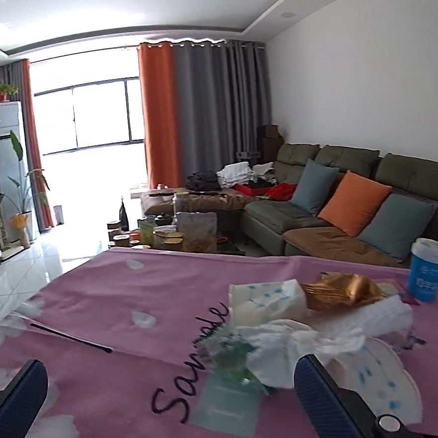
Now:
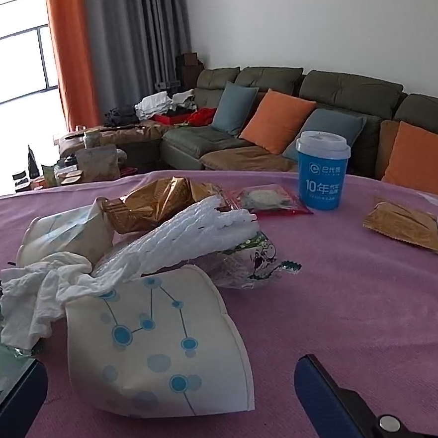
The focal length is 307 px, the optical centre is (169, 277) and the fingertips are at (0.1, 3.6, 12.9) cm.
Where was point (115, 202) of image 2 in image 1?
[322, 287]
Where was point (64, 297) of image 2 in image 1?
[328, 353]
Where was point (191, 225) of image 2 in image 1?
[390, 313]
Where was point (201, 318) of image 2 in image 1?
[392, 371]
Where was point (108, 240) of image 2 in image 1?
[304, 312]
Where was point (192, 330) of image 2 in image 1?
[390, 378]
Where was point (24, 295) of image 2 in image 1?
[273, 349]
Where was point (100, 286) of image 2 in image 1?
[352, 348]
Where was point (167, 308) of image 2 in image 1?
[375, 365]
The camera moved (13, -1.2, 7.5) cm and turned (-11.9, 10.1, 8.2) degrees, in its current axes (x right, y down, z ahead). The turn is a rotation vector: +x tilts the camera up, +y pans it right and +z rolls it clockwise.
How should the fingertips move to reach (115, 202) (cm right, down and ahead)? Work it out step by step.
Match in image 1: (322, 287)
Lens distortion: too large to triangulate
Depth ≈ 22.2 cm
Right of the camera ≈ -4.1 cm
Down from the camera ≈ -5.6 cm
From the fingertips = (right, down, depth) − fingertips = (-4.1, -5.6, 22.2) − (0.1, 3.6, 12.9) = (-4.2, -9.2, 9.3) cm
Would closing now pinch that exact spot? no
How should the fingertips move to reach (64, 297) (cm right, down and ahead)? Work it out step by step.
Match in image 1: (328, 353)
Lens distortion: too large to triangulate
Depth ≈ 13.8 cm
Right of the camera ≈ -5.0 cm
Down from the camera ≈ 1.0 cm
From the fingertips = (right, down, depth) − fingertips = (-5.0, 1.0, 13.8) − (0.1, 3.6, 12.9) = (-5.1, -2.6, 0.9) cm
Would closing now pinch that exact spot? no
